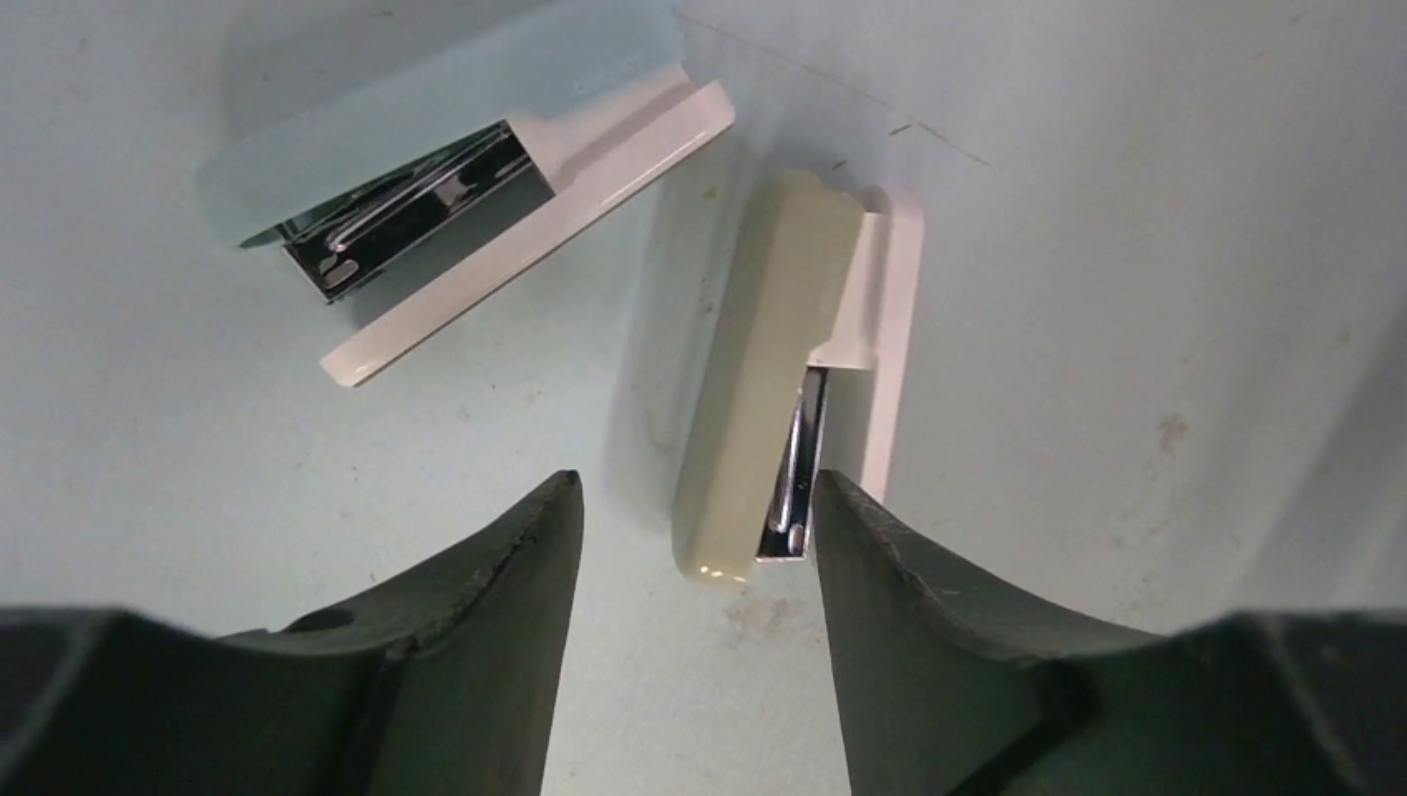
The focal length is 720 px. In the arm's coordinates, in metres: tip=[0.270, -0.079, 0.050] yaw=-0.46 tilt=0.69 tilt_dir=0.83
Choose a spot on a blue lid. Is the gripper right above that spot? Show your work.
Blue lid: pixel (559, 50)
Going straight down, the gripper lands at: (661, 431)
Error right in the image ≈ -0.024 m
Error up in the image ≈ 0.087 m
Image right, in the arm's axes = (cos(yaw), sin(yaw)) = (cos(-0.46), sin(-0.46)) = (0.896, -0.444)
Image up, in the arm's axes = (-sin(yaw), cos(yaw)) = (0.444, 0.896)
Move = error right × image right + error up × image up = -0.024 × (0.896, -0.444) + 0.087 × (0.444, 0.896) = (0.017, 0.089) m
New position = tip + move = (0.270, -0.079) + (0.017, 0.089) = (0.287, 0.010) m
Distance to move = √(0.017² + 0.089²) = 0.091 m
Lined up (within 0.02 m)? 0.091 ≥ 0.02, so no
